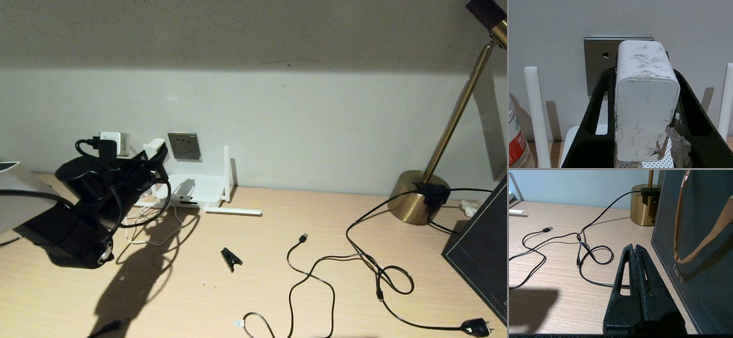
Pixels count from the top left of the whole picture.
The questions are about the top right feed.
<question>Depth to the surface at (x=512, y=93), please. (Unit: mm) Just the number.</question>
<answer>290</answer>
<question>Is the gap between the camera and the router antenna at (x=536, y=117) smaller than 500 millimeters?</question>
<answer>yes</answer>
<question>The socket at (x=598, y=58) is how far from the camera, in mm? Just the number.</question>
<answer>258</answer>
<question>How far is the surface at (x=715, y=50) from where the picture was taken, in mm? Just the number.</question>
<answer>275</answer>
